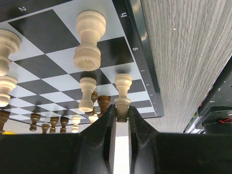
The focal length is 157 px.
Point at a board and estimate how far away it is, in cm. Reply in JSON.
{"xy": [42, 36], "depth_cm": 10.3}
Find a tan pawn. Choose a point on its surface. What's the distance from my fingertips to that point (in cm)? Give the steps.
Where the fingertips would meet: pixel (120, 106), depth ≈ 14.9 cm
Tan pawn: pixel (122, 87), depth ≈ 14.0 cm
Ahead = object depth − fingertip depth = 14.0 − 14.9 = -0.9 cm
Right of the fingertips ≈ 0.2 cm
Down from the fingertips ≈ -1.8 cm
Distance = √(ahead² + right² + down²) = √((-0.9)² + 0.2² + (-1.8)²) = 2.0 cm
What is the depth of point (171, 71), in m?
0.182
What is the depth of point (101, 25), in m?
0.087
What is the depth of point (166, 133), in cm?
3.4
